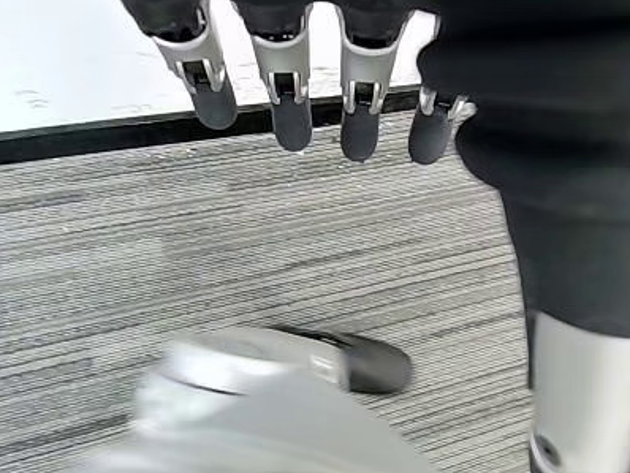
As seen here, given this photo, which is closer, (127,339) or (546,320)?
(546,320)

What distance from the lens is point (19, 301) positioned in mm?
526

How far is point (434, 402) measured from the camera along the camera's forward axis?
584 mm

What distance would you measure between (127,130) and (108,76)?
7.3 cm

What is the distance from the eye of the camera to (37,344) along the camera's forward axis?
0.519 metres

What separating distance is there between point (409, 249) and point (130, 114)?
0.371 m

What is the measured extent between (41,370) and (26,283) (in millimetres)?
94

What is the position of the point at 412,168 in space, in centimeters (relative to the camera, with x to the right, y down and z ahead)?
(12.9, -9.0, 66.2)

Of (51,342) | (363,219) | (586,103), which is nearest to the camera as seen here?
(586,103)

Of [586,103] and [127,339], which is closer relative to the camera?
[586,103]

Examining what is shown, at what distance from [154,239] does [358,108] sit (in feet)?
1.472

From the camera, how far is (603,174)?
1.93 inches

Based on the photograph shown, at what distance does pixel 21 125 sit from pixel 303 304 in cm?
36.8

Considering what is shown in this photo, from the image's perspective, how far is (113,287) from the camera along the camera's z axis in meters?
0.548

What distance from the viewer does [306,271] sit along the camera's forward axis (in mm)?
596

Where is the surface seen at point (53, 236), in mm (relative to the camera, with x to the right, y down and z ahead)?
(-286, 1, 550)

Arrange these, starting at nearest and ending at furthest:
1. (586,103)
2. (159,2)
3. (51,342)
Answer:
(586,103) → (159,2) → (51,342)

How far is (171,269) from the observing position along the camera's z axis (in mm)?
566

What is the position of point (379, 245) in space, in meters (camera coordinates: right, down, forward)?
(0.081, 0.012, 0.623)

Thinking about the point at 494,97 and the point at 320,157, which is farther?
the point at 320,157

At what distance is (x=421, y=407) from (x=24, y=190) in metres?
0.514

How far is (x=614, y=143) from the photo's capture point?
48mm

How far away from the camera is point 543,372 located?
0.219 ft
